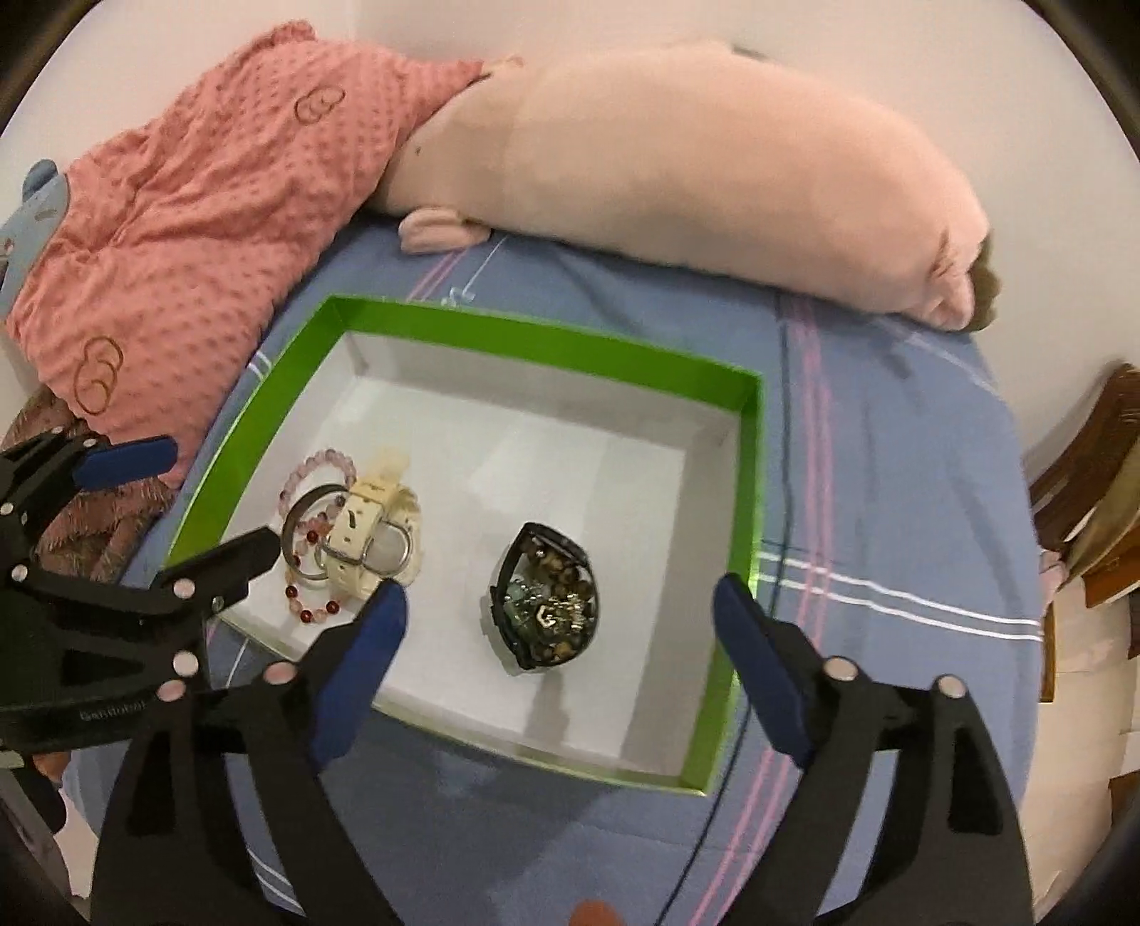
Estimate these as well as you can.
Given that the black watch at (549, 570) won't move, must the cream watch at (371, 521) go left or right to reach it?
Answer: Right
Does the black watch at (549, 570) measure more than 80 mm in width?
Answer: No
